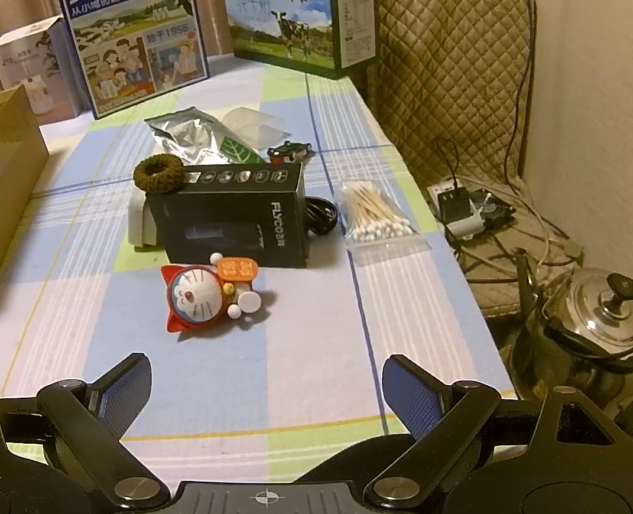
> Quick check: how far is the checked tablecloth at pixel 208,409 from the surface at 390,31 in mm?
approximately 789 mm
> What's the additional depth of the surface at 337,191 compared with the surface at 165,358 in mm?
approximately 149 mm
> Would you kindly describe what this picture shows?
A robot gripper points toward a table covered with a plaid cloth, where a small red, white and orange toy, a black box, a bag of cotton swabs and other packages sit, with a metal kettle and some cables off to the right.
> What is the depth value of the checked tablecloth at pixel 208,409 in mm?
approximately 285 mm
> camera to the surface at 227,418 distance pls
Report lengths in mm.
approximately 279 mm
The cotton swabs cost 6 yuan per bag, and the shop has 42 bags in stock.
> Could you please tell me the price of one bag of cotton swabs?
One bag of cotton swabs costs 6 yuan.
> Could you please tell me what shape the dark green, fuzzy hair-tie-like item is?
It is shaped like a ring.
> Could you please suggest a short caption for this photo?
A gripper faces a table holding a black box, a toy figure and a bag of cotton swabs.
